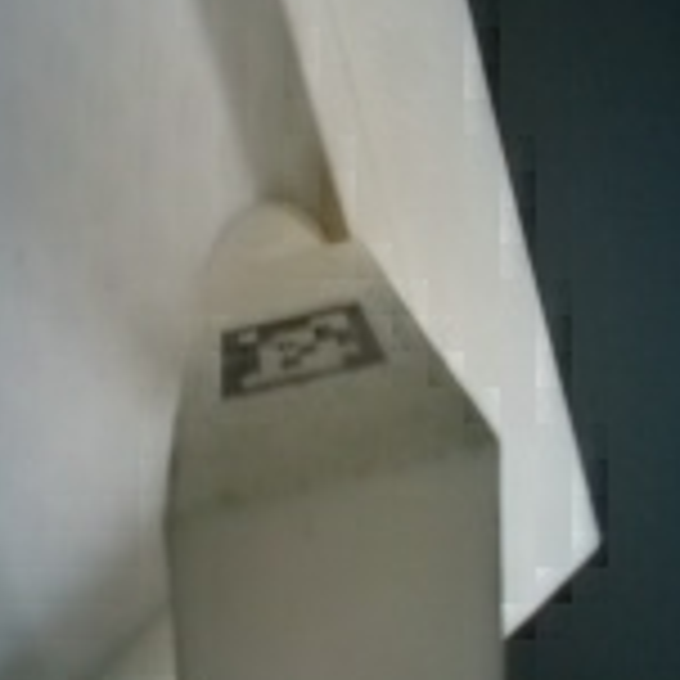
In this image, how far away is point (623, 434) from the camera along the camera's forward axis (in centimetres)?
16.8

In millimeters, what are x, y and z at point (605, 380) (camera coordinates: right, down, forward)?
(60, 5, 166)

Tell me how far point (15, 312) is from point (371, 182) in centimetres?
7.6

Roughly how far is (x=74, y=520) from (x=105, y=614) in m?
0.014

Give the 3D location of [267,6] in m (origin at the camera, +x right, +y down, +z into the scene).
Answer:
(-0.014, -0.037, 0.141)

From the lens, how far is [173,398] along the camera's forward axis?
150mm

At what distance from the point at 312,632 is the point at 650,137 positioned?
0.407 ft

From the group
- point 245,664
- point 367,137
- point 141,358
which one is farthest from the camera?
point 141,358

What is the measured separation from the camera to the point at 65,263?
0.143m

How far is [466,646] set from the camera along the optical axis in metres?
0.065

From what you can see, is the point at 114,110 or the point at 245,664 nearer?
the point at 245,664

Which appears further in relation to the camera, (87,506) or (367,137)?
(87,506)

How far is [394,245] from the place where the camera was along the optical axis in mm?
125

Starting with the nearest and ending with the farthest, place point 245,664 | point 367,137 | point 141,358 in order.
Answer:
point 245,664, point 367,137, point 141,358

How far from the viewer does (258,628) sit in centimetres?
6.2

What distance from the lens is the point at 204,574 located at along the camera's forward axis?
2.40 inches

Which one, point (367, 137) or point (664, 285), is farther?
point (664, 285)

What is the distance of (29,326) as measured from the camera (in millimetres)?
144

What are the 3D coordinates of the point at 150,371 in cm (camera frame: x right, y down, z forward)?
(-4.0, 0.4, 14.9)

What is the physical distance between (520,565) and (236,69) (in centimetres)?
7.8

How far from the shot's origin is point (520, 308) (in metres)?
0.131

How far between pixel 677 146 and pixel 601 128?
0.057 ft

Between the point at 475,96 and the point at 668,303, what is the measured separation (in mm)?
68
